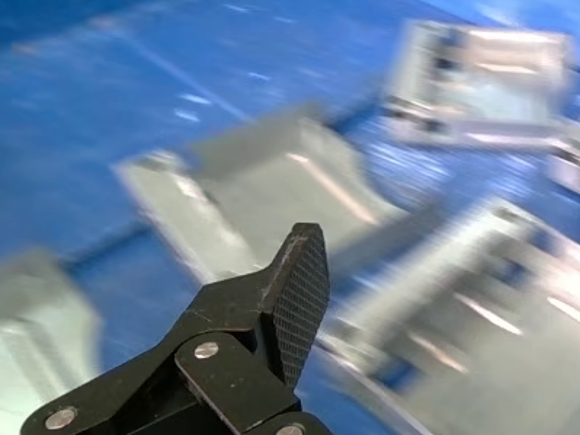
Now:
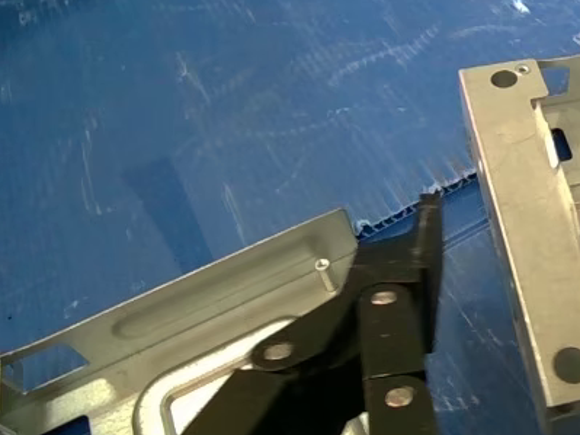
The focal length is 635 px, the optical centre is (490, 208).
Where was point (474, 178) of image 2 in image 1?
[145, 221]
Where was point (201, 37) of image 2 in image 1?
out of view
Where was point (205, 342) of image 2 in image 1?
out of view
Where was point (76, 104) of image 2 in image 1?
out of view
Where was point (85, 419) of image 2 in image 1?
out of view
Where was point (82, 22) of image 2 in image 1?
out of view
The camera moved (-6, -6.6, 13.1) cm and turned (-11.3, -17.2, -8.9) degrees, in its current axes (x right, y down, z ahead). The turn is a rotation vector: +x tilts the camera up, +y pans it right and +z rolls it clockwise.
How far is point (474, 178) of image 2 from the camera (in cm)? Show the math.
Match in image 1: (145, 221)
Lens distortion: small
Corrected for the turn = (145, 221) rotated by (11.3, 17.2, 8.9) degrees = (369, 64)
Shift in y = 64 - 178 = -114 px
Pixels from centre = 64 - 208 = -144 px
Depth = (focal length · move down - pixels from centre · move ahead) / shift = (635 · (-6.6) - (-144) · 13.1) / (-114) = (-4191 - (-1886.4)) / (-114) = -2304.6 / (-114) = 20.2 cm
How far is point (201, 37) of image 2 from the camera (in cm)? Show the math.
Match in image 1: out of view, so can't triangulate
Depth ≈ 25.7 cm
